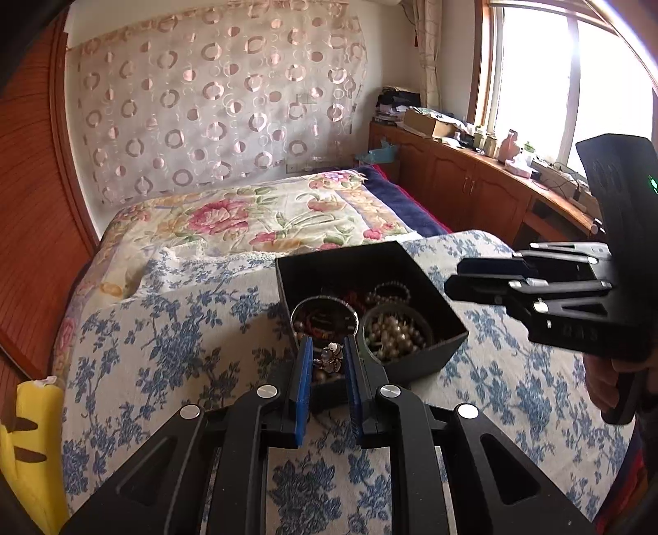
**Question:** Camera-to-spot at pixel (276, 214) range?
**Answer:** 1004 millimetres

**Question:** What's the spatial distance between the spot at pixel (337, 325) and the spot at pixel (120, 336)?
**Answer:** 246 millimetres

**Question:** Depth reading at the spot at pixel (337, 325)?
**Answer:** 229 millimetres

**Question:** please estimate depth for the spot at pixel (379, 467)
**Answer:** 146 millimetres

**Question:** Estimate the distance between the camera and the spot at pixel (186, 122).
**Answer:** 1336 millimetres

